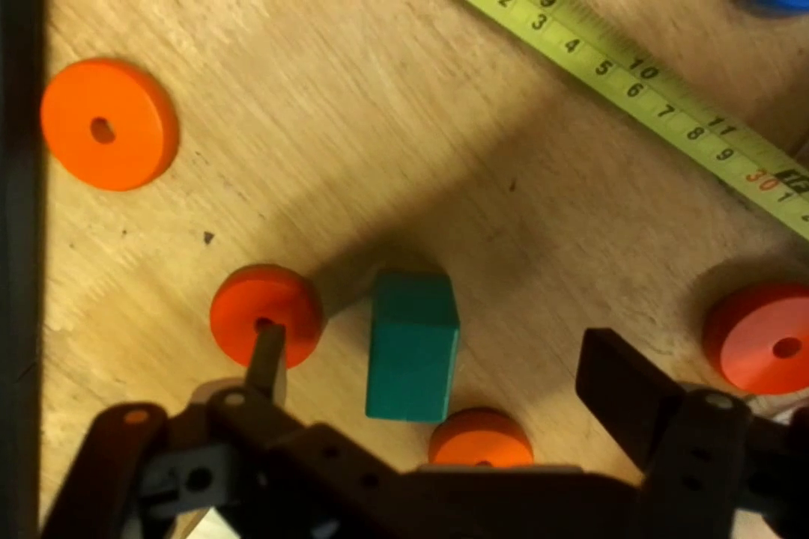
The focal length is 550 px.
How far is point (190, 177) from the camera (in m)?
0.167
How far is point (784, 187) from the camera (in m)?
0.141
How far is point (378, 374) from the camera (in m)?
0.152
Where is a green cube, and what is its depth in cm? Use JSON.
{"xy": [411, 367], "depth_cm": 15.0}
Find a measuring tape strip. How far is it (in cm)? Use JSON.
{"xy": [643, 90], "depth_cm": 13.5}
